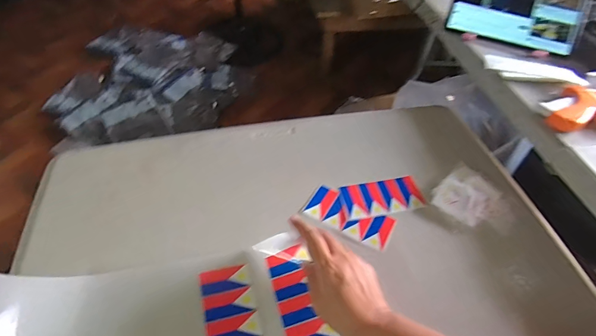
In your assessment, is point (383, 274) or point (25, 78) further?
point (25, 78)

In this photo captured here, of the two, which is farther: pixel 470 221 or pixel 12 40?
pixel 12 40

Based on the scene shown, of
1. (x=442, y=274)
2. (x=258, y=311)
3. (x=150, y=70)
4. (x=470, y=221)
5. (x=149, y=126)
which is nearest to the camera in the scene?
(x=258, y=311)

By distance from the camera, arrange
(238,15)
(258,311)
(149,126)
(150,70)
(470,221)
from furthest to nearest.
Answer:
(238,15) > (150,70) > (149,126) > (470,221) > (258,311)

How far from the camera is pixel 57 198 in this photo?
0.507m

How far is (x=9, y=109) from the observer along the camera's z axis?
5.016 feet

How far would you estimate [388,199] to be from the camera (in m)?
0.545

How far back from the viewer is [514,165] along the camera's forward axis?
2.390ft

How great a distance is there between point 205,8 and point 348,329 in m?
2.437

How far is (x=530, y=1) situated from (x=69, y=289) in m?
0.895

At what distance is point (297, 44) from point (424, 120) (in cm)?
125.1

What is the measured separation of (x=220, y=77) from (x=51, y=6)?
133.7 cm

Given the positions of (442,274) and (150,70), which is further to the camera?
(150,70)

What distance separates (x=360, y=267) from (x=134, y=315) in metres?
0.271

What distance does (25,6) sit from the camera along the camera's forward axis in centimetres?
218.6

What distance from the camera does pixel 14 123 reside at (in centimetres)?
151.4

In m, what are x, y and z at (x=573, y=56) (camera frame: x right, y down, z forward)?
(0.532, -0.215, 0.685)

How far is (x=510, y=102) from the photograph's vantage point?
0.632m

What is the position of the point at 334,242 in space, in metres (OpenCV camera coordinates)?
(0.042, 0.087, 0.411)

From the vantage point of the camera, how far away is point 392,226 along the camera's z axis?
51.3 cm

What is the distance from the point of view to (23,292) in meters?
0.367

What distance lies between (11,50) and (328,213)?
173.5 centimetres

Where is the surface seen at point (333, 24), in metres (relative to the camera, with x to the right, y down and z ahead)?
(0.159, -0.643, 1.595)
